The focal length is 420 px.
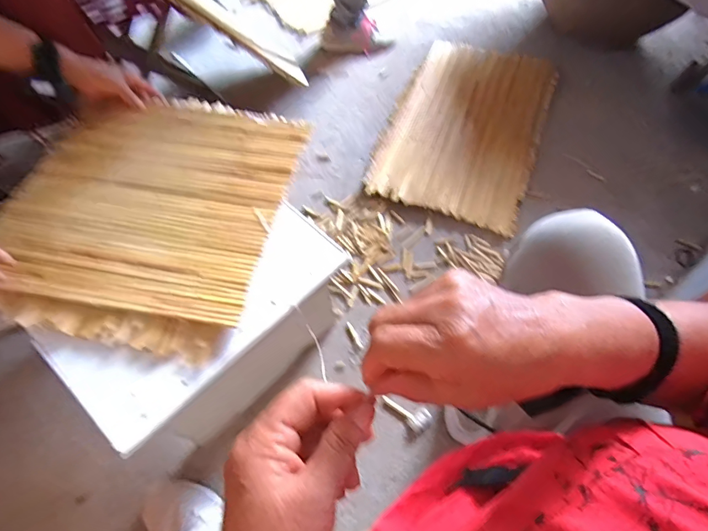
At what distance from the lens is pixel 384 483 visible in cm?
74.1

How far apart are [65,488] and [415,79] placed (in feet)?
4.168

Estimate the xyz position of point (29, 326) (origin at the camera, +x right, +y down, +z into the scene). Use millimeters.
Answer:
(-453, 86, 639)

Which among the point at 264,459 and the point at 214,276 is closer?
the point at 264,459

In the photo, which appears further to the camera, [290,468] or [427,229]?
[427,229]

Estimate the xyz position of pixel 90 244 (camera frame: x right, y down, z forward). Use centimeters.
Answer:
(-39.9, -3.3, 68.6)

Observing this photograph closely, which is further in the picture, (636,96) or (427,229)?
(636,96)

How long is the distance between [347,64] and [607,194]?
856 mm

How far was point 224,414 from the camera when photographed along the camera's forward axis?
2.640 ft

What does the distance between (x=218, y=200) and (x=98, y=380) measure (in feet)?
1.034

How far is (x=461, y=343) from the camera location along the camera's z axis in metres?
0.196

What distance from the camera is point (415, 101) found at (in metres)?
1.203

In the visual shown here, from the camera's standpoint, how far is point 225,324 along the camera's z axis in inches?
24.53

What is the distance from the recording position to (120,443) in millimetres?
571

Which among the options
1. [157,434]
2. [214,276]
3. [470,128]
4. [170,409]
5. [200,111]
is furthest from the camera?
[470,128]

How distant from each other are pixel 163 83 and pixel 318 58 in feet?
1.544

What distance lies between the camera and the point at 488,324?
206mm

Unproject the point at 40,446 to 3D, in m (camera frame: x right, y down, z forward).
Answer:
(-0.570, 0.333, 0.831)

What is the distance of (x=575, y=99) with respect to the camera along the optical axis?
1.263 meters

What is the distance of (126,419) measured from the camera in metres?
0.585

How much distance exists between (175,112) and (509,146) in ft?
2.697

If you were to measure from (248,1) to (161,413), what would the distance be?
1.449m

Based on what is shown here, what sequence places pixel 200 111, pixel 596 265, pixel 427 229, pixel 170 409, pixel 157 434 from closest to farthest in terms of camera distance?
pixel 596 265 → pixel 170 409 → pixel 157 434 → pixel 200 111 → pixel 427 229
